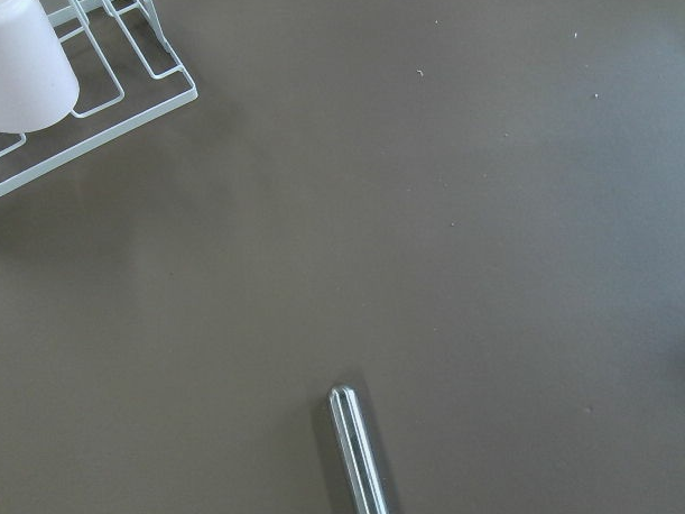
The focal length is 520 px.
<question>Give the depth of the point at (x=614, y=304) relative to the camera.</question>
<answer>The point at (x=614, y=304) lies at roughly 454 millimeters from the camera.</answer>
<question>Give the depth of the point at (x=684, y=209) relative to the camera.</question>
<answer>The point at (x=684, y=209) lies at roughly 489 millimeters from the camera.</answer>
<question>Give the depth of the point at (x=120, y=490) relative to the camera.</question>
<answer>The point at (x=120, y=490) lies at roughly 372 millimeters from the camera.</answer>
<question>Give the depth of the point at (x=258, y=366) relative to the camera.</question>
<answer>The point at (x=258, y=366) lies at roughly 407 millimeters from the camera.</answer>
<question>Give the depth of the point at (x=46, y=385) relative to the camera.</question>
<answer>The point at (x=46, y=385) lies at roughly 386 millimeters from the camera.</answer>
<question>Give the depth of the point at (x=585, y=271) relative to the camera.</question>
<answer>The point at (x=585, y=271) lies at roughly 460 millimeters from the camera.</answer>
